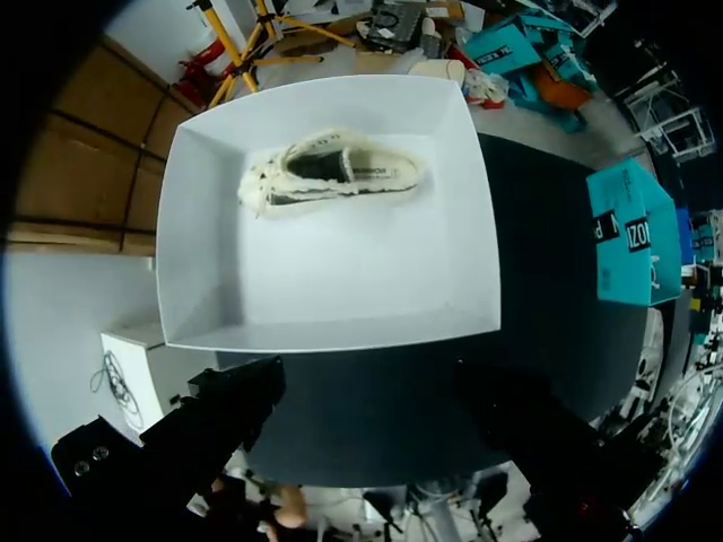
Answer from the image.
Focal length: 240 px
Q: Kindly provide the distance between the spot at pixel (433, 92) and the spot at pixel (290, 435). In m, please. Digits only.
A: 0.576
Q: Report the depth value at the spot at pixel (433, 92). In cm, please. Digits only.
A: 22.1
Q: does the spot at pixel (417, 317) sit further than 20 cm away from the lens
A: Yep.
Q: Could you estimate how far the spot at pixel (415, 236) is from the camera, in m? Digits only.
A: 0.342
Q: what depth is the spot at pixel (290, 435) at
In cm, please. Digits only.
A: 35.0
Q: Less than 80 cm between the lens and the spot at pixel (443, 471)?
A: Yep.
